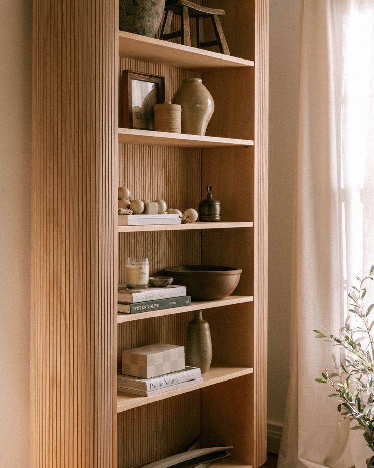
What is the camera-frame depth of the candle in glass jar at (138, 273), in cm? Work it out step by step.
Edges: (137, 258), (137, 289)
Actual size parallel to the image plane ≈ 11.4 cm
Size in the image = 289 - 258 = 31 px
Focal length ≈ 570 px
Depth = focal length × actual size / size in the image = 570 × 11.4 / 31 = 209.6 cm
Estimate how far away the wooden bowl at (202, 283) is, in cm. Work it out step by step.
Edges: (163, 271), (242, 271)
Actual size parallel to the image plane ≈ 31.9 cm
Size in the image = 242 - 163 = 79 px
Depth = focal length × actual size / size in the image = 570 × 31.9 / 79 = 230.2 cm
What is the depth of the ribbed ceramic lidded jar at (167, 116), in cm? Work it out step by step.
Edges: (167, 101), (167, 132)
Actual size parallel to the image plane ≈ 11.8 cm
Size in the image = 132 - 101 = 31 px
Depth = focal length × actual size / size in the image = 570 × 11.8 / 31 = 217.0 cm
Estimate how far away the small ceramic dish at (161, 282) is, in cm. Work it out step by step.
Edges: (148, 281), (172, 281)
Actual size parallel to the image plane ≈ 9.1 cm
Size in the image = 172 - 148 = 24 px
Depth = focal length × actual size / size in the image = 570 × 9.1 / 24 = 216.1 cm
